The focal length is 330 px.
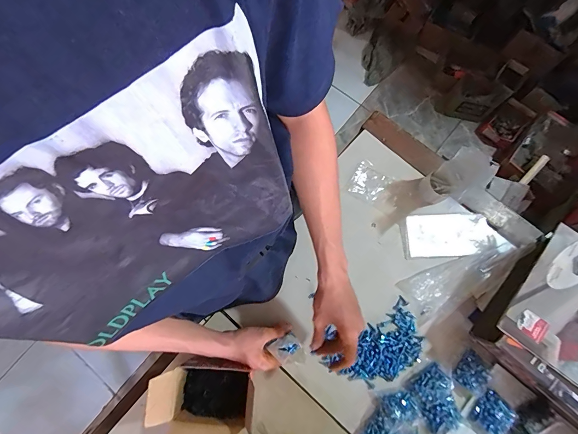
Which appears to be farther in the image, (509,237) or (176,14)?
(509,237)

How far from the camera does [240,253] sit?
341 millimetres

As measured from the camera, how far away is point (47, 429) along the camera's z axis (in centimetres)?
127.7

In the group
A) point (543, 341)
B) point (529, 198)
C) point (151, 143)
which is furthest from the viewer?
point (529, 198)

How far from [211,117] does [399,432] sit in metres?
0.60

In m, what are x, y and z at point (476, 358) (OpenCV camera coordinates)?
(0.336, 0.254, 0.599)

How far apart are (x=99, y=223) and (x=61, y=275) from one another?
1.76 inches

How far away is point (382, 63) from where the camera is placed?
1612mm

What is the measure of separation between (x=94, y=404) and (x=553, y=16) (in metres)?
2.38

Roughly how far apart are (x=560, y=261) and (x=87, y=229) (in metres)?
0.66

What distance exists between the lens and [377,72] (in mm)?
1614

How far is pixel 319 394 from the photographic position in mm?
599

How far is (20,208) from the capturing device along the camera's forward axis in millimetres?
175

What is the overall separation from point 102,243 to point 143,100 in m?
0.12

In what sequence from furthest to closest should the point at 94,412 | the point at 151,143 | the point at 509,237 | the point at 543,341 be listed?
the point at 94,412 → the point at 509,237 → the point at 543,341 → the point at 151,143

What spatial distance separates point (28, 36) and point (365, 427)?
0.67 metres

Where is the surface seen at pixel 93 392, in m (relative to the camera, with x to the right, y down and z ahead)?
(-0.779, 0.695, 1.292)

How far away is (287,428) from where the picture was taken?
0.59m

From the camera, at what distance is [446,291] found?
2.075 ft

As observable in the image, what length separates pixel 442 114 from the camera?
1553 mm

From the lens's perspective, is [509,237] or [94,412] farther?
[94,412]

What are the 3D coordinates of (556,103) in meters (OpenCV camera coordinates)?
(1.147, -0.486, 1.441)
